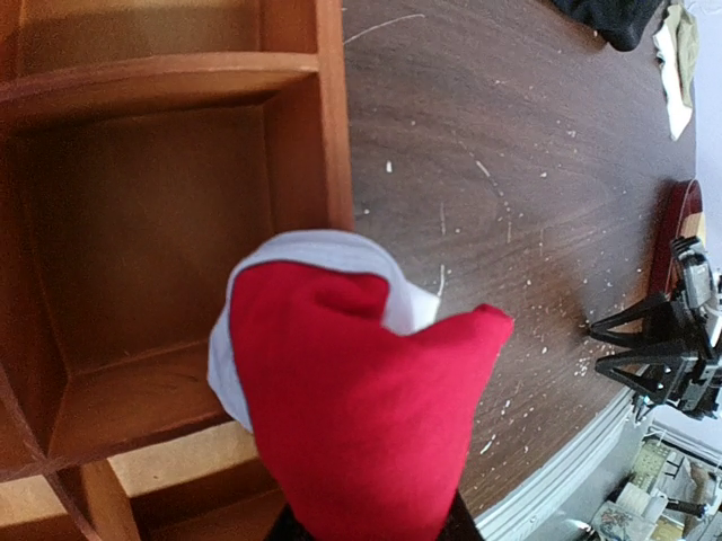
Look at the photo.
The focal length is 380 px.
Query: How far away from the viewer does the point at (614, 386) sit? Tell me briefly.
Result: It's 16.7 inches away.
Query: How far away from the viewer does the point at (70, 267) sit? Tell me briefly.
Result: It's 3.8 inches away.
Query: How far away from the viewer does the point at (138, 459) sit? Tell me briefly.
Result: It's 4.7 inches away.
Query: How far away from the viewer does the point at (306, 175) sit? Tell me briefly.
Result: It's 3.9 inches away.
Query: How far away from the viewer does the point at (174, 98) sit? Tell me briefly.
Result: It's 3.5 inches away.
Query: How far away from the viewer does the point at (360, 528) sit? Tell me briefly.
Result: It's 2.2 inches away.
